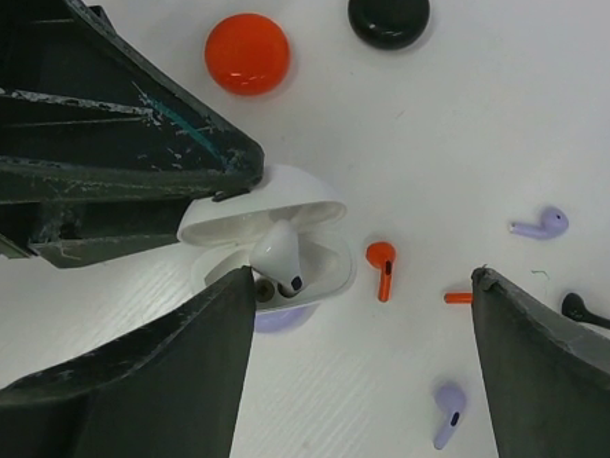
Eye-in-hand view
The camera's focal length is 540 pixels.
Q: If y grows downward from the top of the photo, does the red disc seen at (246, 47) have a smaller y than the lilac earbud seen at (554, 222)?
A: yes
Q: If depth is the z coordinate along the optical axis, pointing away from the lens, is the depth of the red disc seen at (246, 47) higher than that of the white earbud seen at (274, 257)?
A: yes
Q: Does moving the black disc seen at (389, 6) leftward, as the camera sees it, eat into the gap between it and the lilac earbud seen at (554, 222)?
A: no
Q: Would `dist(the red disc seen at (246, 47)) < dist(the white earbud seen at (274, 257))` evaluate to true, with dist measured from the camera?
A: no
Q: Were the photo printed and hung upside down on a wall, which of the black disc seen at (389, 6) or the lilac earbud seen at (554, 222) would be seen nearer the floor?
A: the black disc
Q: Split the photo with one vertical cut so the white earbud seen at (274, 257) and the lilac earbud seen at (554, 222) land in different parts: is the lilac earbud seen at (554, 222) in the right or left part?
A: right
